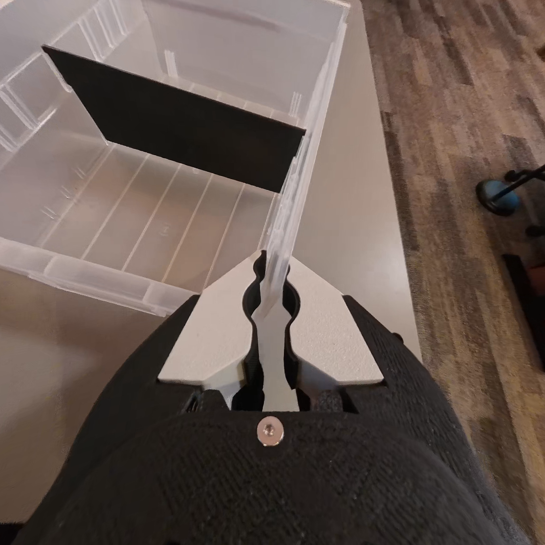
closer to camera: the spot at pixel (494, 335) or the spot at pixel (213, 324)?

the spot at pixel (213, 324)

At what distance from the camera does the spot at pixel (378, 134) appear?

around 304 mm

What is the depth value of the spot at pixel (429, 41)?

around 1900 mm

